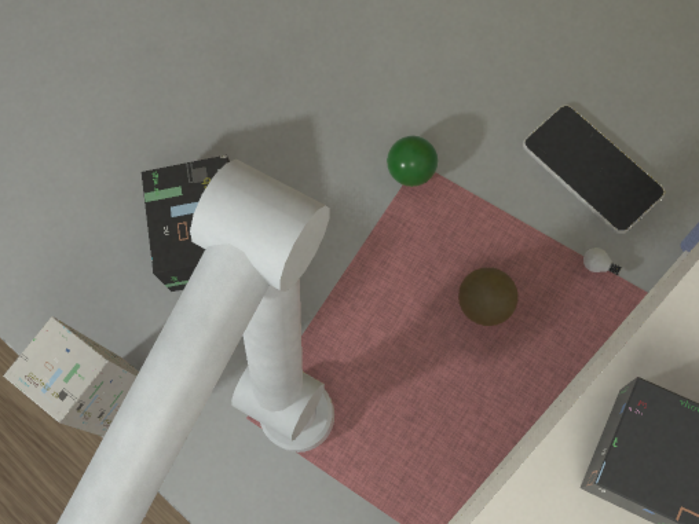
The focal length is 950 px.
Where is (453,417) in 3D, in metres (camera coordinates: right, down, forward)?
(0.109, 0.163, 1.010)

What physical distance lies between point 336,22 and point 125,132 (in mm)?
288

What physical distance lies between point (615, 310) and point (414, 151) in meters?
0.273

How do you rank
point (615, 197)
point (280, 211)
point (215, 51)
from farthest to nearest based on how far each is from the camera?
point (215, 51) → point (615, 197) → point (280, 211)

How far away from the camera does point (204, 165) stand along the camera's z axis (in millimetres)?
1024

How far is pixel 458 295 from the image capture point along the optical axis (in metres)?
1.009

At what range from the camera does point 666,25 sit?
1.117 meters

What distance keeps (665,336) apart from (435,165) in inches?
25.81

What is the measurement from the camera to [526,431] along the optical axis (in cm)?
100.1

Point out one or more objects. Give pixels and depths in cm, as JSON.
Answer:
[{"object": "box", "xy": [73, 377], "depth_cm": 83.2}, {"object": "phone", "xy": [593, 169], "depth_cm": 106.6}, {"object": "ball", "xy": [487, 296], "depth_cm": 98.1}]

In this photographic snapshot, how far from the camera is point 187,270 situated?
39.54 inches

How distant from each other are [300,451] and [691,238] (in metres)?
0.465

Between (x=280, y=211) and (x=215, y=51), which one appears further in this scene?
(x=215, y=51)

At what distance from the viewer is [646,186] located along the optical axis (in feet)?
3.468

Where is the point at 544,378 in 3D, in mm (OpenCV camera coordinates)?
(205, 123, 1015)

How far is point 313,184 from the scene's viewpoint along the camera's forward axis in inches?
43.09

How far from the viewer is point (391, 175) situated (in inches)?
41.74
